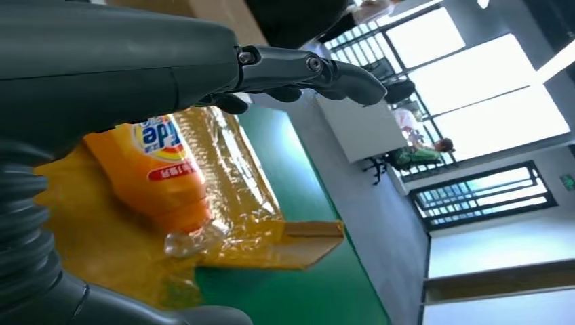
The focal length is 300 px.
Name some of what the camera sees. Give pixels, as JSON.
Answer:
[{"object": "bottle", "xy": [159, 170]}]

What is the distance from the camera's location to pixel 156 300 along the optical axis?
0.301 meters
